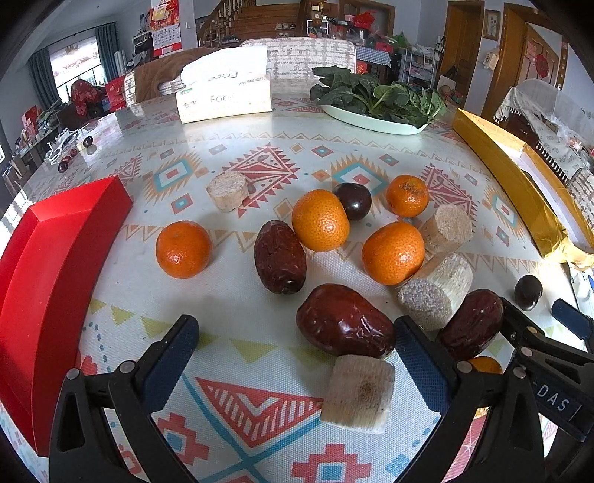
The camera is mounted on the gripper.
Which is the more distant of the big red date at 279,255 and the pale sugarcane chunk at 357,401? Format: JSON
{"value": "big red date"}
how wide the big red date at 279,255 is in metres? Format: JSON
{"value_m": 0.026}
